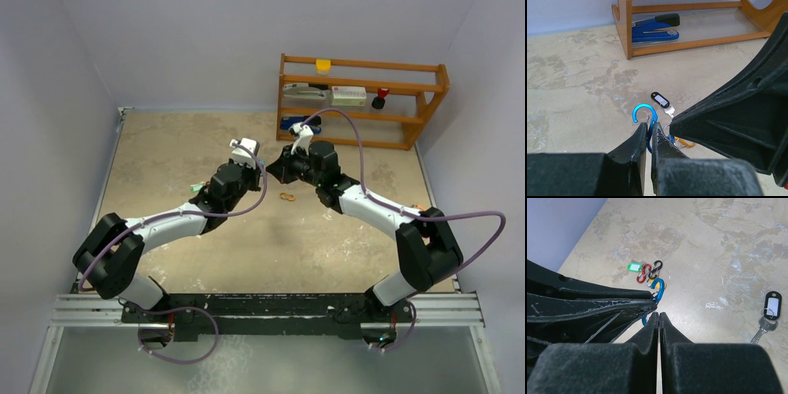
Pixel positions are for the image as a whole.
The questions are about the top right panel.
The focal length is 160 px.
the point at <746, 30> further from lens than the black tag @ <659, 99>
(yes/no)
yes
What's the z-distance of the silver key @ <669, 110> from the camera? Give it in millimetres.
349
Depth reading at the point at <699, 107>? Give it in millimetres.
127
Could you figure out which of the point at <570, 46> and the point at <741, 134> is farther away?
point at <570, 46>
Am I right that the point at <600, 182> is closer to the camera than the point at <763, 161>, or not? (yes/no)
yes
